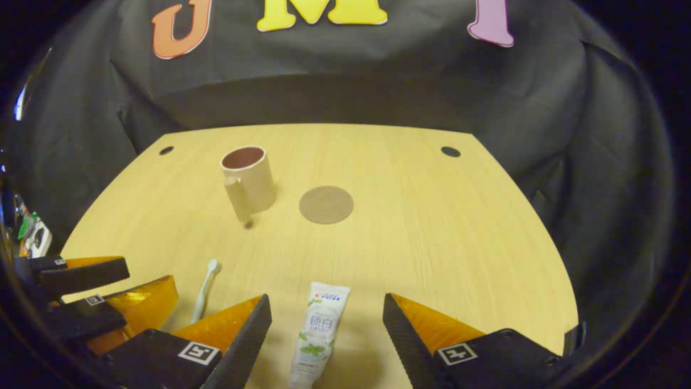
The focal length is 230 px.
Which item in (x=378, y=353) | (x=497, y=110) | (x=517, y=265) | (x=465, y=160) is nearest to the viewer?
(x=378, y=353)

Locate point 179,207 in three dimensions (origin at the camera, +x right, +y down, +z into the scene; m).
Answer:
(-0.326, 0.028, 0.359)

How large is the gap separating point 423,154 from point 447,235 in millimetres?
264

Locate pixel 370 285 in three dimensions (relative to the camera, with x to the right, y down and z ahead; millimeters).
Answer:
(33, 130, 265)

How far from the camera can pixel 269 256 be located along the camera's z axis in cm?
29.6

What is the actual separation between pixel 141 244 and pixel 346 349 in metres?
0.394

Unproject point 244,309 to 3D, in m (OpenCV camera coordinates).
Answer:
(-0.061, 0.080, 0.111)

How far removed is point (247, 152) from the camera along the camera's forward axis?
1.177ft

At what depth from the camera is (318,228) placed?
0.338 m

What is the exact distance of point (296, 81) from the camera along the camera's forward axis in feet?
1.789

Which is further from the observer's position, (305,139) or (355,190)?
(305,139)

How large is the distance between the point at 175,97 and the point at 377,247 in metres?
0.769

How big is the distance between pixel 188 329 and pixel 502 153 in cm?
92.0

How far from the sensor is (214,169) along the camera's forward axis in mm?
458

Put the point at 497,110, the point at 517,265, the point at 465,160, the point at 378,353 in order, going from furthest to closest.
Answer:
1. the point at 497,110
2. the point at 465,160
3. the point at 517,265
4. the point at 378,353

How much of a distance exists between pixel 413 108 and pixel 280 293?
615 mm

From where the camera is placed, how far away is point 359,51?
484 mm

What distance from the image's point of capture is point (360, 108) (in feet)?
1.989

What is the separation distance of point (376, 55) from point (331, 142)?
29.8 cm

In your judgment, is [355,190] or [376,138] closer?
[355,190]

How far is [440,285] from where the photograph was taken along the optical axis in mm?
261

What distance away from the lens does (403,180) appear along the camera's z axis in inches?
17.01
